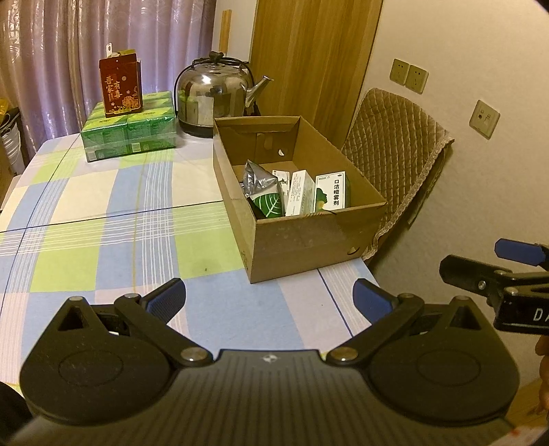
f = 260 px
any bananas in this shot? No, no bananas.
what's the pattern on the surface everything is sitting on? It's a pale checked pattern in white, blue and yellow-green.
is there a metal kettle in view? Yes, there's a shiny metal kettle near the back.
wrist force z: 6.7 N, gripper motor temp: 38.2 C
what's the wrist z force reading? The wrist z force is 6.7 N.
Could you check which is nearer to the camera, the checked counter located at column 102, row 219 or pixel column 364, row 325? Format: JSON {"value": "pixel column 364, row 325"}
